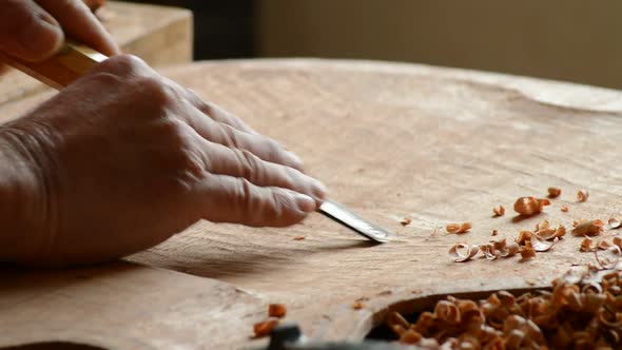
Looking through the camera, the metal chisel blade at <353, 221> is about 25.1 in away.
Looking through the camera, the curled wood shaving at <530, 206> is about 25.2 in away.
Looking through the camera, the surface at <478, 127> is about 30.1 in away.
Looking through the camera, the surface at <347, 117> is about 30.9 in away.
